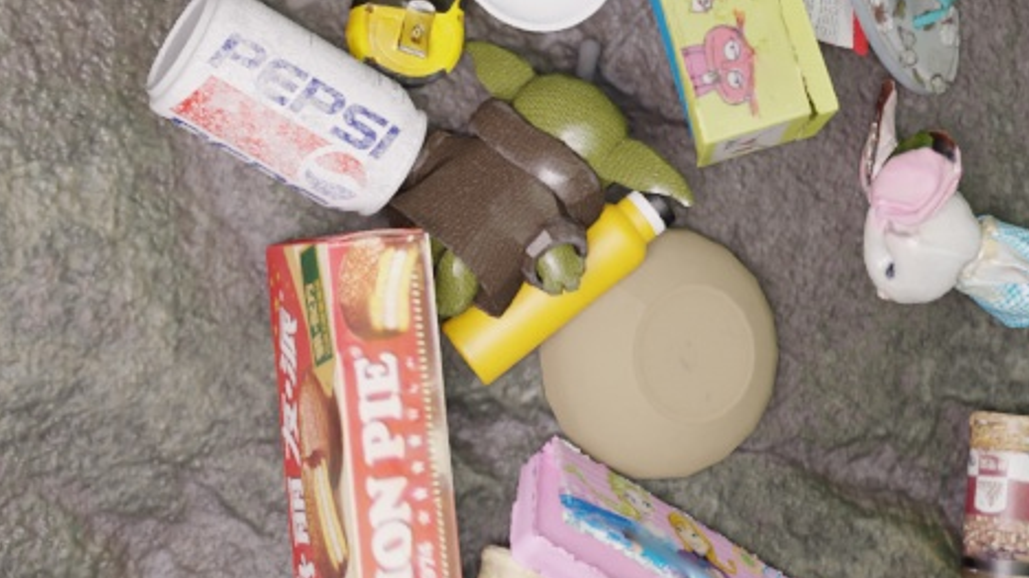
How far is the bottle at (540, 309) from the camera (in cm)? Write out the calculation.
Edge pixels: (458, 354), (667, 205)
Real span ~ 14.6 cm
Span in pixels = sqrt((667 - 458)**2 + (354 - 205)**2) = 257 px
Focal length ~ 2020 px
Distance from the camera = focal length * real span / span in pixels = 2020 * 14.6 / 257 = 114.8 cm
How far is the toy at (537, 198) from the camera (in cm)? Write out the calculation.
Edge pixels: (442, 319), (660, 154)
Real span ~ 15.1 cm
Span in pixels = sqrt((660 - 442)**2 + (319 - 154)**2) = 273 px
Distance from the camera = focal length * real span / span in pixels = 2020 * 15.1 / 273 = 111.7 cm
